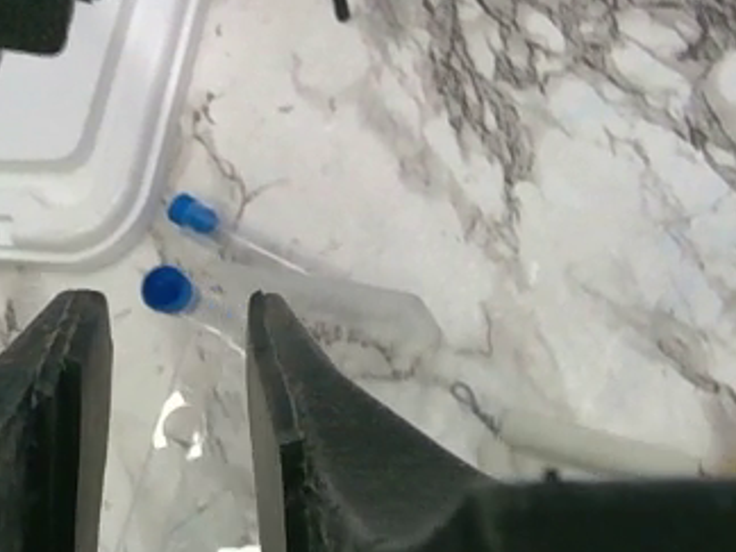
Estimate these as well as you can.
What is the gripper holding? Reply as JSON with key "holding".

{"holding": null}

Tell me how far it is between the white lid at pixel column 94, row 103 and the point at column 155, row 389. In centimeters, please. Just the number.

12.6

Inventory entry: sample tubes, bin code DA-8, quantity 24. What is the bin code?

The bin code is DA-8.

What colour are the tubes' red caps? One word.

Blue

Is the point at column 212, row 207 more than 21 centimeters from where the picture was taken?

Yes

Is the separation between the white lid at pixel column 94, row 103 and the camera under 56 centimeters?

Yes

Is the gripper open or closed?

It is open.

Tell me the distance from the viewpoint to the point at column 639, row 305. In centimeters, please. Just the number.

32.5

